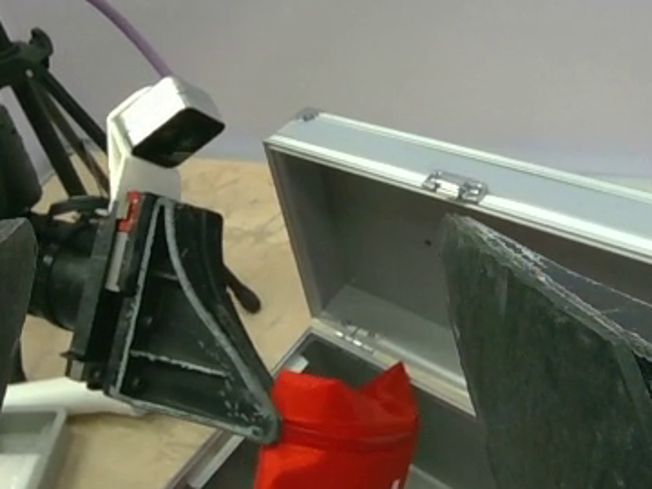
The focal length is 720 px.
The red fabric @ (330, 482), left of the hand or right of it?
right
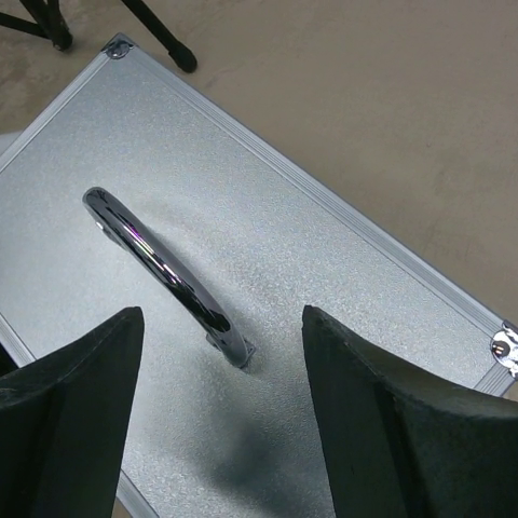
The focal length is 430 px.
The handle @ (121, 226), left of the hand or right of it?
left
